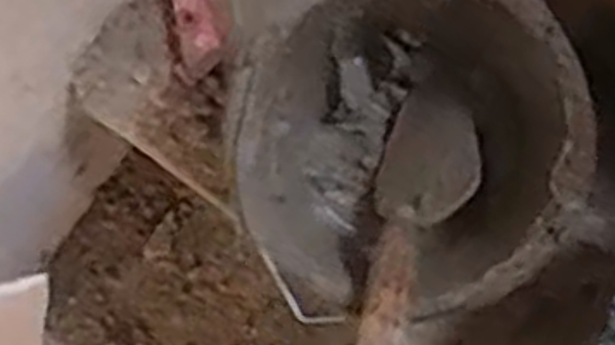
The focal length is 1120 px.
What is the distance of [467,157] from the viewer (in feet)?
2.739

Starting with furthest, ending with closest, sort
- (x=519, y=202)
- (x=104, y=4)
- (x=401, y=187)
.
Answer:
1. (x=104, y=4)
2. (x=401, y=187)
3. (x=519, y=202)

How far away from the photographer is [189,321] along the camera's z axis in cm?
118.5

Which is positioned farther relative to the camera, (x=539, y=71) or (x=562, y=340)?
(x=562, y=340)

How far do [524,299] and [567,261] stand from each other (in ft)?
0.158

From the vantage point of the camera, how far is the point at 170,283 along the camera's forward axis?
1.192 metres

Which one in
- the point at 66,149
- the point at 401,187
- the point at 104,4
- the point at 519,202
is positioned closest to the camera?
the point at 519,202

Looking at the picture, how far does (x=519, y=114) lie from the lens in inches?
31.90

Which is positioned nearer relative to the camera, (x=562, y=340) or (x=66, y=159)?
(x=562, y=340)

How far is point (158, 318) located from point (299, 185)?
0.361m

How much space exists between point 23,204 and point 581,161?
552 millimetres

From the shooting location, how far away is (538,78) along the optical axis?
2.633 ft

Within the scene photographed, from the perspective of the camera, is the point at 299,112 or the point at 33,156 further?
the point at 33,156

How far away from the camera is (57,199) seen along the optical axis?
3.762 feet

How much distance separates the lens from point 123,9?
0.998 metres

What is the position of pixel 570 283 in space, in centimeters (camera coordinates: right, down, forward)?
(21.8, 9.2, 91.7)

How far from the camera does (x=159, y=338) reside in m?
1.184

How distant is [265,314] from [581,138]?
1.634 feet

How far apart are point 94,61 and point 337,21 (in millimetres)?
279

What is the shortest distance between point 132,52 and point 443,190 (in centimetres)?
32.4

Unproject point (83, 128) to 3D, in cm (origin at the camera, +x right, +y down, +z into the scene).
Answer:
(-21.6, -4.3, 110.8)

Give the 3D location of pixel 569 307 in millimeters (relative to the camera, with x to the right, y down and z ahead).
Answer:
(217, 112, 918)

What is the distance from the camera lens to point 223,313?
118.2 cm
